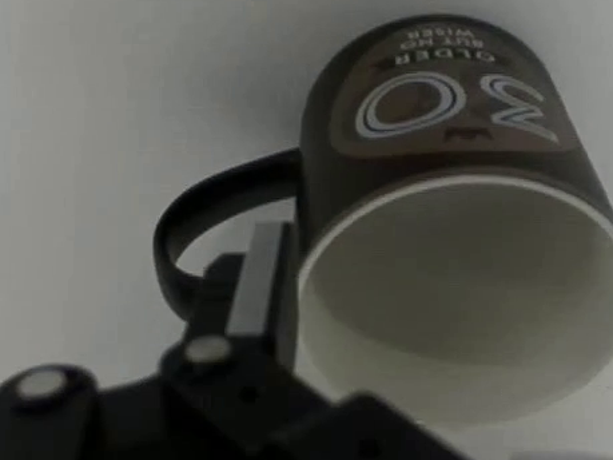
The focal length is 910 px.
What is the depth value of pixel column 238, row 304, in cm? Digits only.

13.3

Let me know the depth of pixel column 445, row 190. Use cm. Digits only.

32.4

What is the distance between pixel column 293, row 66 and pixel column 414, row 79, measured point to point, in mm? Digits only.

57

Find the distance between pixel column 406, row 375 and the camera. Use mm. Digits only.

274

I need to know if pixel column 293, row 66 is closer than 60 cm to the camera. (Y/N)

Y

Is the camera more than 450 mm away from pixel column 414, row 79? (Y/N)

N

